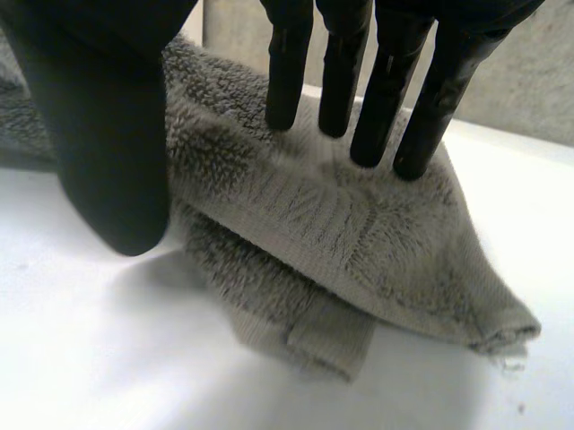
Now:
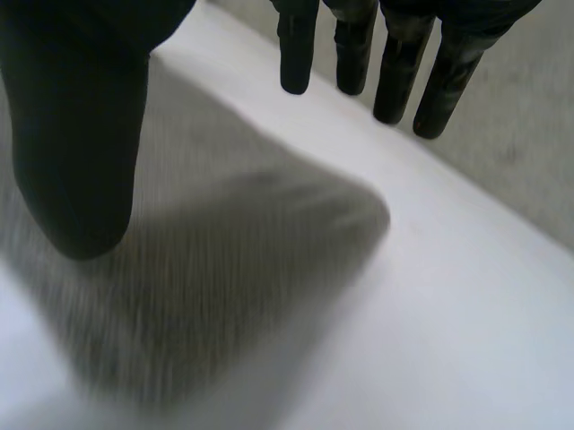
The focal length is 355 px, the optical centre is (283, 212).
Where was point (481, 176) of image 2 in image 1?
[572, 132]
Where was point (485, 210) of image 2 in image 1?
out of view
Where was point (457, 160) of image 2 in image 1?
[532, 125]
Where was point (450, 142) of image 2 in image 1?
[514, 107]
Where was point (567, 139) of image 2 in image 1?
out of view
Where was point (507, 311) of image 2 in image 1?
out of view
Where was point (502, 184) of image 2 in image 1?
out of view
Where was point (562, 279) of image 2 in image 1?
out of view
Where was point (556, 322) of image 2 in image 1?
out of view
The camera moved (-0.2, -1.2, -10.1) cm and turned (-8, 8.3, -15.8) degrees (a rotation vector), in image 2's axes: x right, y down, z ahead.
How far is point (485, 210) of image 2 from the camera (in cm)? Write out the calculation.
Match in image 1: out of view, so can't triangulate
Depth ≈ 55.7 cm
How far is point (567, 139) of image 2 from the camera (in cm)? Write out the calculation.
Match in image 1: out of view, so can't triangulate
Depth ≈ 52.9 cm
